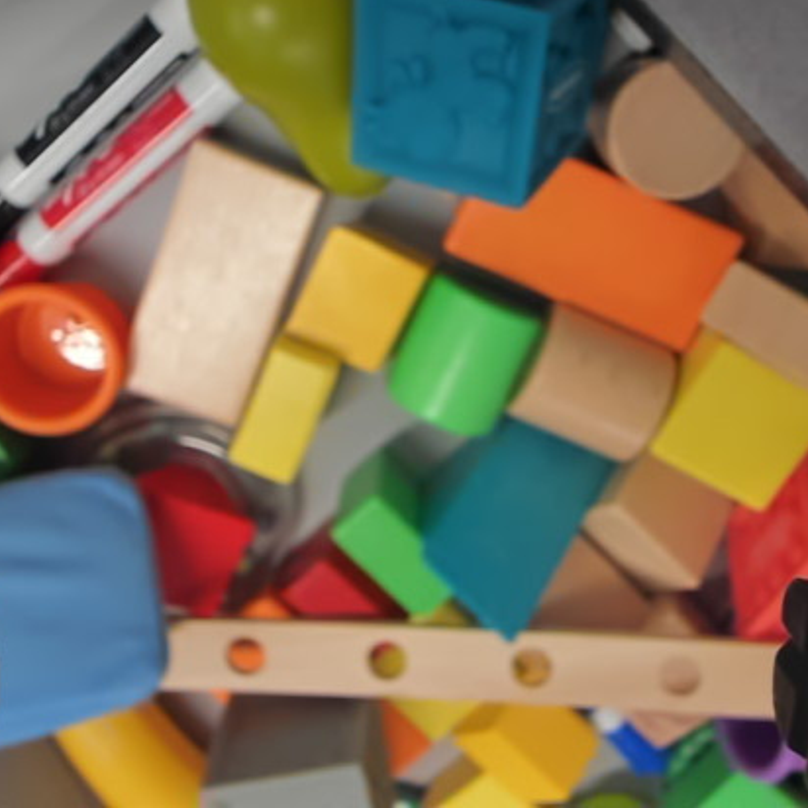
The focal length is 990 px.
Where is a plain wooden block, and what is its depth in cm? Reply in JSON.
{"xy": [244, 218], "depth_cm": 32.9}
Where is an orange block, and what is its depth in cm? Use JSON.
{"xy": [608, 250], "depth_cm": 33.1}
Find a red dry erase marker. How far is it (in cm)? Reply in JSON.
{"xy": [201, 101], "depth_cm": 32.4}
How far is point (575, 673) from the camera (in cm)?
34.3
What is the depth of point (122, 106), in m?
0.327
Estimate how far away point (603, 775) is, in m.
0.415
